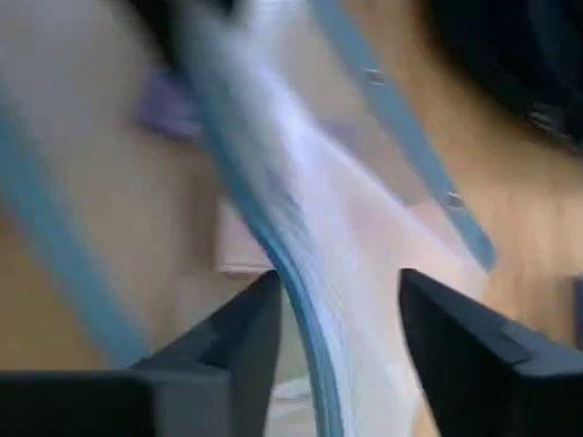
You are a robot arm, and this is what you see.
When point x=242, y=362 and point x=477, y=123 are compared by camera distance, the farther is point x=477, y=123.
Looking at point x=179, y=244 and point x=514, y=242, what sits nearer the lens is point x=179, y=244.
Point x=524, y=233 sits 32cm from the camera.
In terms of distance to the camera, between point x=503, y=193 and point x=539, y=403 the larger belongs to point x=503, y=193.
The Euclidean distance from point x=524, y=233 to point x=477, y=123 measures 10cm.
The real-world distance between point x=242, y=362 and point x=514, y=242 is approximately 31cm.
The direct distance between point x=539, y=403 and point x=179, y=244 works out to 18cm.
